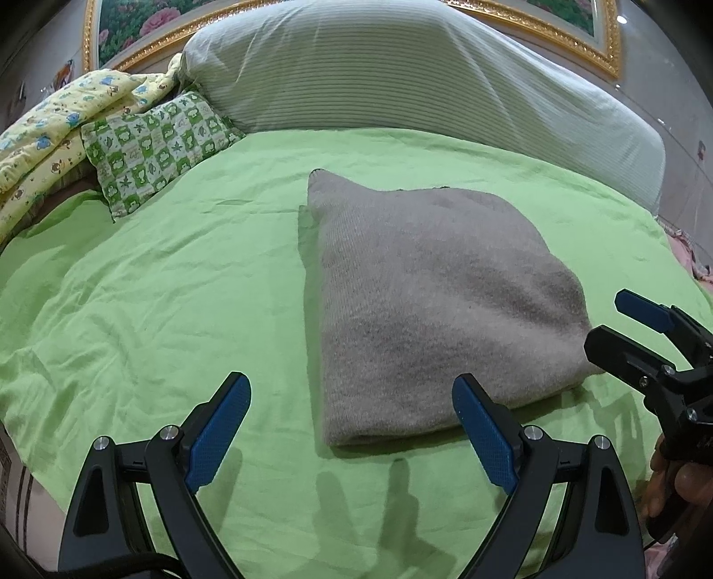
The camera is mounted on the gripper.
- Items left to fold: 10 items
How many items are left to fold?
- 10 items
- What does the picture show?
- A folded grey cloth item lies on a green-covered bed, with black and blue grippers in front of it and bedding and a framed floral picture behind.
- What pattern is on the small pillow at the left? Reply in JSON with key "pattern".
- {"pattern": "checked"}
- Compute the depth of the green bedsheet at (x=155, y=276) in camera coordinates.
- ~10.3 inches.
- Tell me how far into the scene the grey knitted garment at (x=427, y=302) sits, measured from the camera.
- ~6.8 inches.
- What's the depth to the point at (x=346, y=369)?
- ~6.2 inches.
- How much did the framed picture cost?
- I can't tell its price from a photo.
